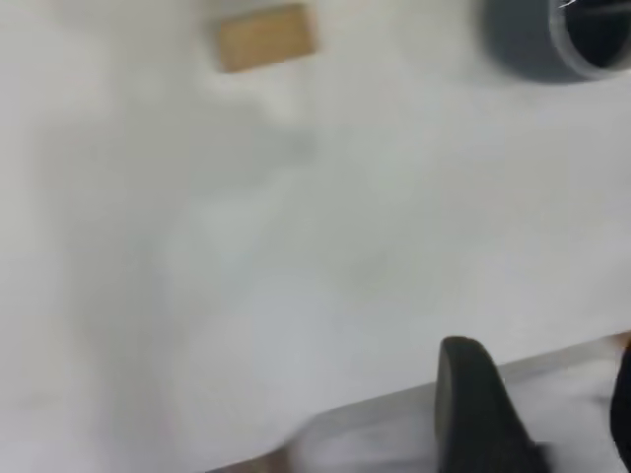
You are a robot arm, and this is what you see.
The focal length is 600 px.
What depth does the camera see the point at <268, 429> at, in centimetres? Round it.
about 48 cm

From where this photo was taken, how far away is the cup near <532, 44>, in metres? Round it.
about 0.43 m

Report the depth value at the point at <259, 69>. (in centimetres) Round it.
about 40 cm

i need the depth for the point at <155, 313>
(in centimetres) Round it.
about 43 cm

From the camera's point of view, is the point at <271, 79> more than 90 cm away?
no

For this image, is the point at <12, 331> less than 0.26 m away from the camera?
no

